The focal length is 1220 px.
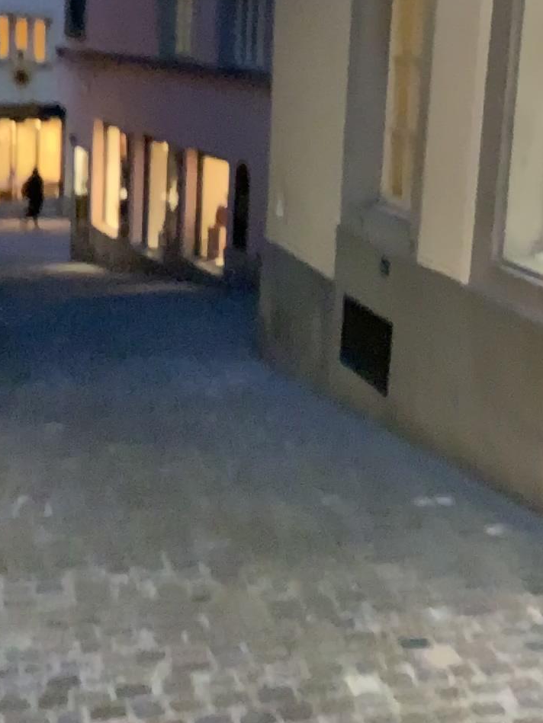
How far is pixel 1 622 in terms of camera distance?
3570 mm

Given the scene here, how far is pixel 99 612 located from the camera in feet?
12.0

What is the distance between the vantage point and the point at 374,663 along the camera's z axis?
3276 mm

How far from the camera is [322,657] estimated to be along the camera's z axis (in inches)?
130

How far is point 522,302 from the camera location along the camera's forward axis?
15.7ft

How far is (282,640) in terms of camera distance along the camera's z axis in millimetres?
3435

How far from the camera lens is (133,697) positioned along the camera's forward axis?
3070mm

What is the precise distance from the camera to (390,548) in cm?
425

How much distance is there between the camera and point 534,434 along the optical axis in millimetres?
4686
